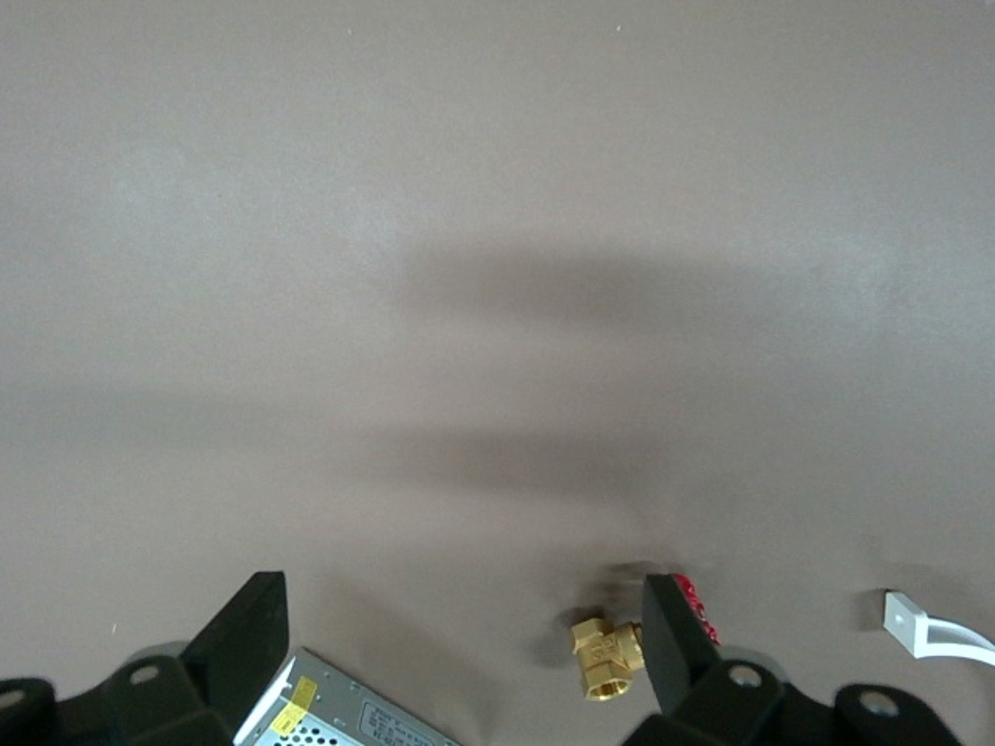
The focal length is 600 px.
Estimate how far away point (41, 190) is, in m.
0.28
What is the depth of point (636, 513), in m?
0.33
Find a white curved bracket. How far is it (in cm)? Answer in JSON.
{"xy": [935, 631], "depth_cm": 33.7}
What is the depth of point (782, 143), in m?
0.29
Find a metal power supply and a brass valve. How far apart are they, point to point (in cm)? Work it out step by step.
Metal power supply: at (350, 711), depth: about 31.7 cm
Brass valve: at (610, 655), depth: about 31.2 cm
Difference in the image plane: about 14.0 cm
Depth difference = 31.7 - 31.2 = 0.5 cm
Straight-line distance = sqrt(difference in the image plane^2 + depth difference^2) = sqrt(14.0^2 + 0.5^2) = 14.0 cm
